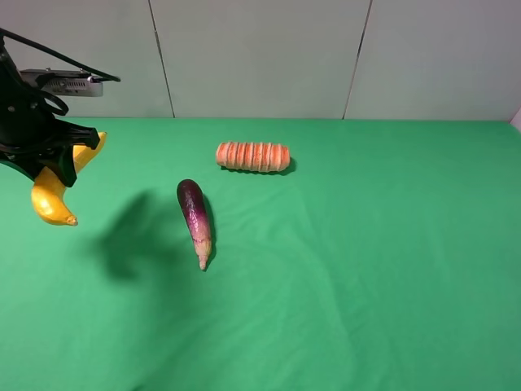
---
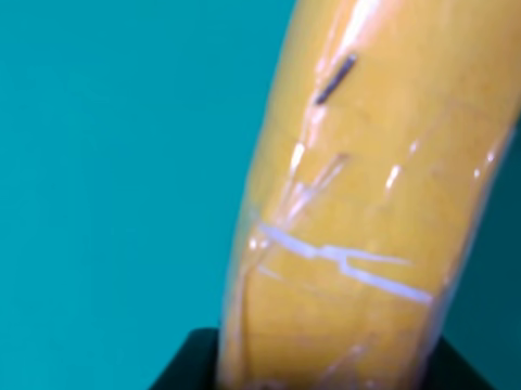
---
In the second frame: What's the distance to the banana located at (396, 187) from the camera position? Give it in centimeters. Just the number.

7.9

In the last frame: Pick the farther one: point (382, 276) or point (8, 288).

point (8, 288)

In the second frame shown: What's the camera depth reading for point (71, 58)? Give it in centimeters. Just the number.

21.3

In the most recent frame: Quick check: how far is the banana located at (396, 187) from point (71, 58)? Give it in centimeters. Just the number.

16.0

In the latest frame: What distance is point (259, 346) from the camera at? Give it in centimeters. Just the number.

8.5

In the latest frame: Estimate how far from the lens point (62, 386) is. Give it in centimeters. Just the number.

25.3

